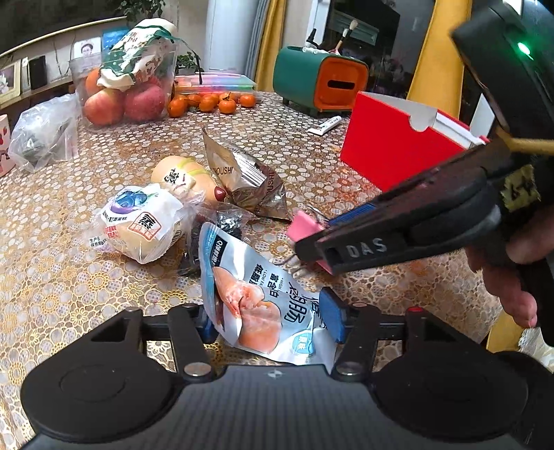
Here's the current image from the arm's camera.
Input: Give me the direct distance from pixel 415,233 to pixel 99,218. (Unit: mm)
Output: 197 millimeters
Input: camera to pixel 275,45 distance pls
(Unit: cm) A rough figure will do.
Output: 133 centimeters
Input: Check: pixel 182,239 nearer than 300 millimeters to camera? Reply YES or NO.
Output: YES
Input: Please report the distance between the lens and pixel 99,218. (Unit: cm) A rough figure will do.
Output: 16 centimeters
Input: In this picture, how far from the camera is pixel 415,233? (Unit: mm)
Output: 79 millimeters
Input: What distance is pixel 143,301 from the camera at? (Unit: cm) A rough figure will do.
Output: 16 centimeters
